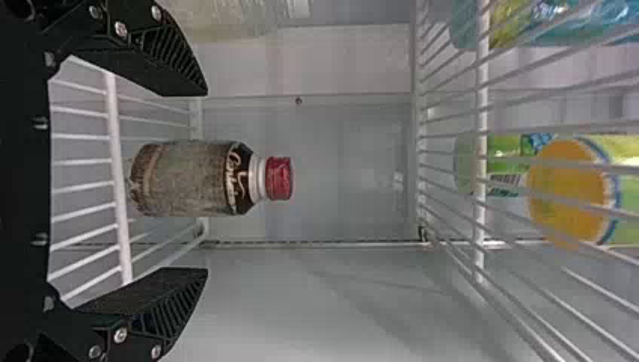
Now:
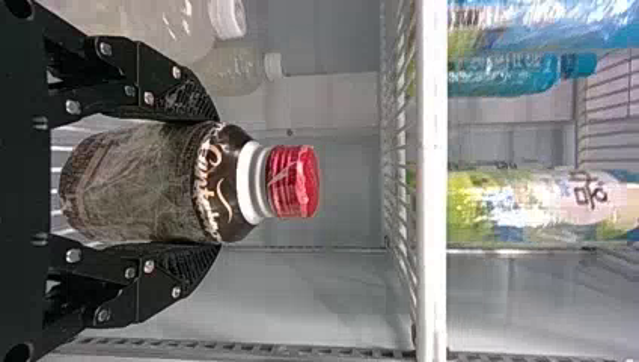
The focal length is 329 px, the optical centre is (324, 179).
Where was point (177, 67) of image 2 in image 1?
moved
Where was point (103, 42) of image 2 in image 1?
moved
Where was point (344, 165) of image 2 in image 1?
[366, 140]
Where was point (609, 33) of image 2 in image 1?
out of view
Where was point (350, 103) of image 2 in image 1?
[375, 63]
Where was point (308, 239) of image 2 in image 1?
[322, 232]
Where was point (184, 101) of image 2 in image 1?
moved
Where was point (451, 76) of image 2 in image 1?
[546, 10]
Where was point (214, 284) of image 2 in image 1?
[217, 301]
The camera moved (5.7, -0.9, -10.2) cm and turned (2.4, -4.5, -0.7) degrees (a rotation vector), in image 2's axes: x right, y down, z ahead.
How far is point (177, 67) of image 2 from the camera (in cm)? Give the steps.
In image 1: it moved, so can't triangulate
Depth by eye: about 15.1 cm
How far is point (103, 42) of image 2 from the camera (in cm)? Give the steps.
In image 1: it moved, so can't triangulate
Depth by eye: about 11.1 cm
